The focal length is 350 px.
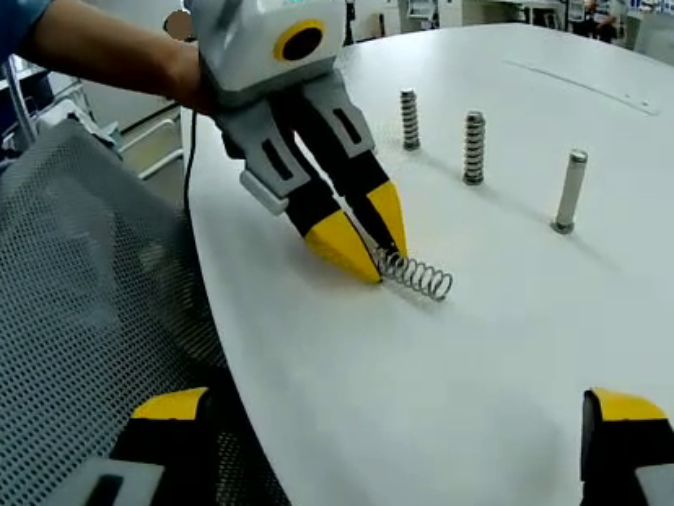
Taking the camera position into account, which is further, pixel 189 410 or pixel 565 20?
pixel 565 20

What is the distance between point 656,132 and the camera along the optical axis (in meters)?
0.26

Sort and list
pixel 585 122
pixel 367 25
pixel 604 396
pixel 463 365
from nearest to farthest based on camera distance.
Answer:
1. pixel 604 396
2. pixel 463 365
3. pixel 585 122
4. pixel 367 25

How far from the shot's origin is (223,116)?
17.3 cm

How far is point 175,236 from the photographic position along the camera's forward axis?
29.7 centimetres

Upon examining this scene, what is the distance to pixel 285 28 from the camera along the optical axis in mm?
130

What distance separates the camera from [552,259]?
0.593ft

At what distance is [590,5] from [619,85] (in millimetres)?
4073

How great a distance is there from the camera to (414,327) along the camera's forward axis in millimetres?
173

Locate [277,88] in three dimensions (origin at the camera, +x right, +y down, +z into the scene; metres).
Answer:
(-0.037, -0.092, 0.179)

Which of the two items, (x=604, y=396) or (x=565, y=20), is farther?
(x=565, y=20)

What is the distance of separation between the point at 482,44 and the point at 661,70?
491 mm

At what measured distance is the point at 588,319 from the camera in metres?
0.15

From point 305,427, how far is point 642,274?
0.21 m

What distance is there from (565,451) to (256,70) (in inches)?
8.90

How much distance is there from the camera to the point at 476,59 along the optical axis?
53.8 cm

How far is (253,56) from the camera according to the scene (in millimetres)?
138

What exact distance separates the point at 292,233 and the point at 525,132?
0.25 metres

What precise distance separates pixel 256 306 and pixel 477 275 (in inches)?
5.27

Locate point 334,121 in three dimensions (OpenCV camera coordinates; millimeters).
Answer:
(-3, -78, 194)

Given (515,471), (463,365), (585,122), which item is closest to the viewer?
(515,471)

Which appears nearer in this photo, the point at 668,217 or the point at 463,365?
the point at 463,365

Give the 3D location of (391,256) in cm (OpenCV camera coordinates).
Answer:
(3.1, 0.2, 19.5)
